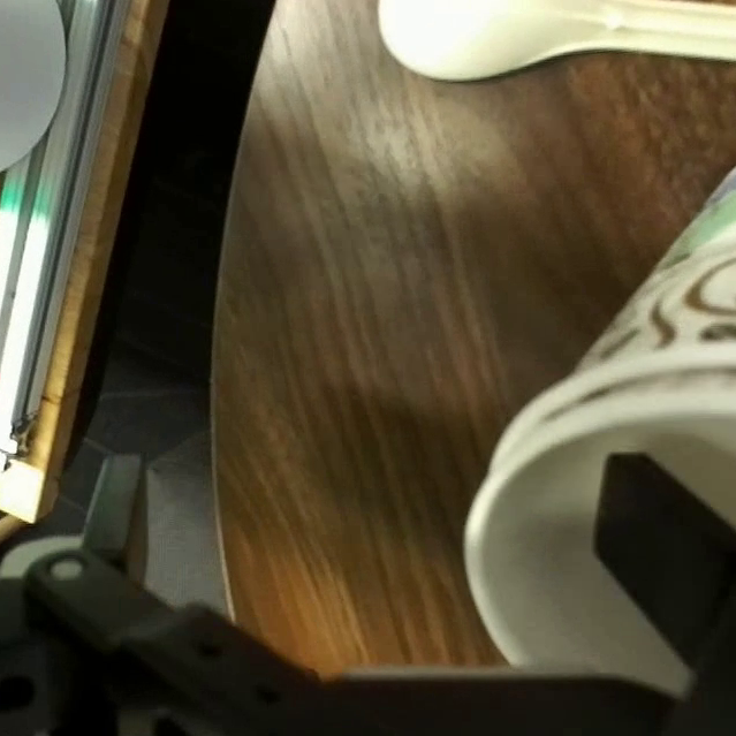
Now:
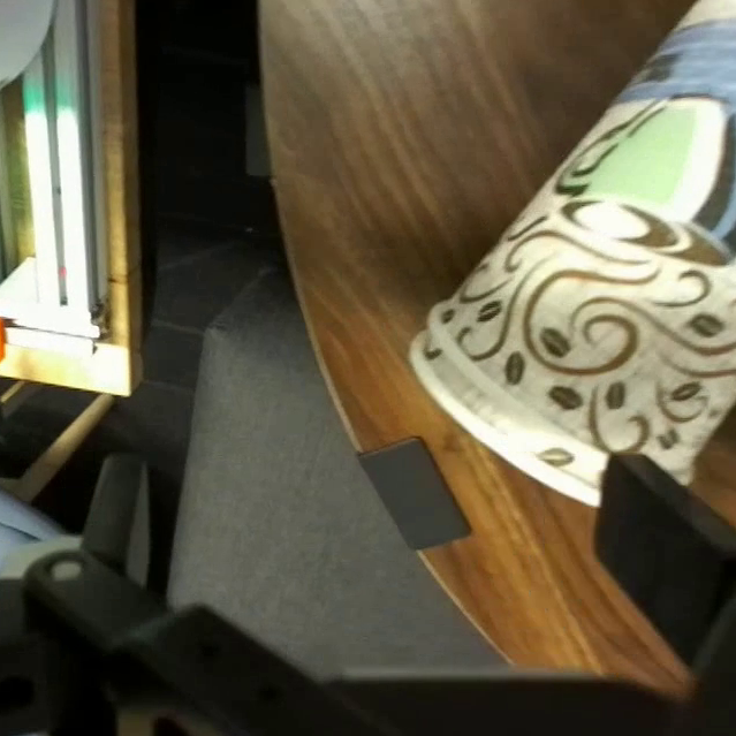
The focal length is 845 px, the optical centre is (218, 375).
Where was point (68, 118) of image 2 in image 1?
[41, 226]
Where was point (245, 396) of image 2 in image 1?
[163, 547]
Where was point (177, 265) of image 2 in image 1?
[125, 396]
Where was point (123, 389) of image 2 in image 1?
[29, 516]
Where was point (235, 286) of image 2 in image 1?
[184, 431]
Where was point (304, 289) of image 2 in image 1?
[219, 471]
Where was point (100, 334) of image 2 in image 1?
[18, 451]
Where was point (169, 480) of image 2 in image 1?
hidden
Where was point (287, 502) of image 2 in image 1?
hidden
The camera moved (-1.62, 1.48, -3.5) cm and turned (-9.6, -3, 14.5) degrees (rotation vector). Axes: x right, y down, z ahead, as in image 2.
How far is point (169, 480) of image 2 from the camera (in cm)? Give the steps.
In image 1: hidden, so can't triangulate
Depth ≈ 143.9 cm
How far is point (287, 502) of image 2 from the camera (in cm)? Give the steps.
In image 1: hidden, so can't triangulate
Depth ≈ 118.7 cm
